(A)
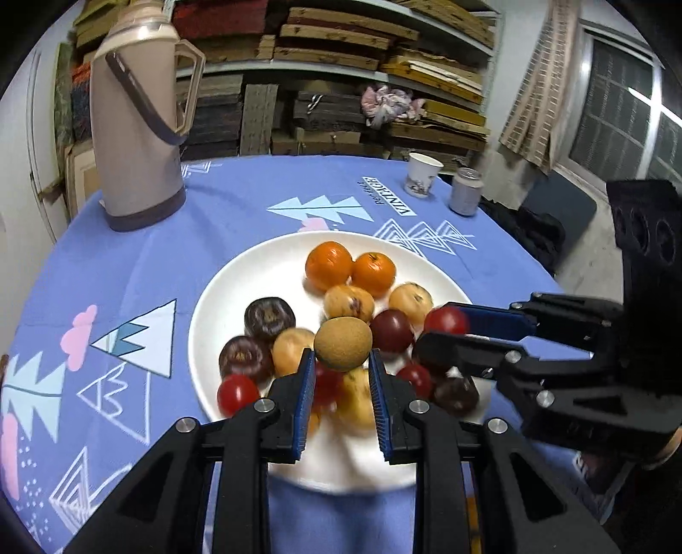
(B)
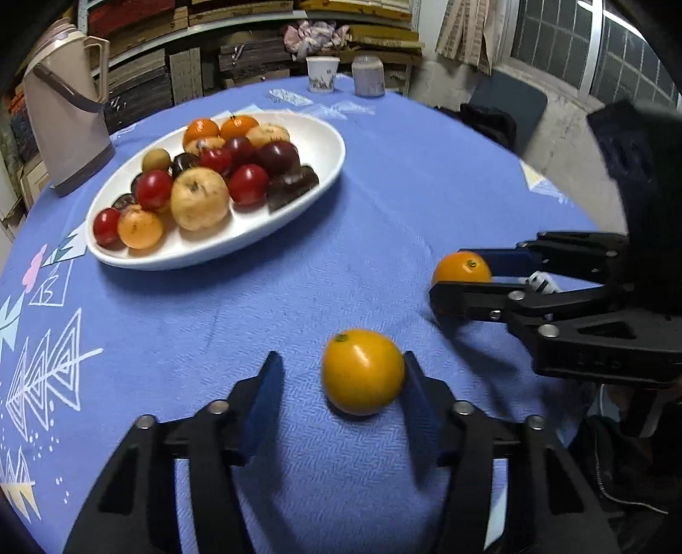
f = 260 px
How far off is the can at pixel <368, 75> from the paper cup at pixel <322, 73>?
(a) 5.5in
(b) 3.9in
(b) 3.9in
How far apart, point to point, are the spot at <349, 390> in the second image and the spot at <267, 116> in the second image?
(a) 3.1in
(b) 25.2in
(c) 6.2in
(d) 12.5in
(d) 12.5in
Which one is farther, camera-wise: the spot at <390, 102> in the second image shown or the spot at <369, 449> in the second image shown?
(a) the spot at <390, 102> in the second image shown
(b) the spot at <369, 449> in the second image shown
(a) the spot at <390, 102> in the second image shown
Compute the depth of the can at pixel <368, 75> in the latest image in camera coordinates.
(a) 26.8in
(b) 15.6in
(b) 15.6in
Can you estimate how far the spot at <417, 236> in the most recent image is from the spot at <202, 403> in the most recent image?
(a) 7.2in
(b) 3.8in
(a) 7.2in
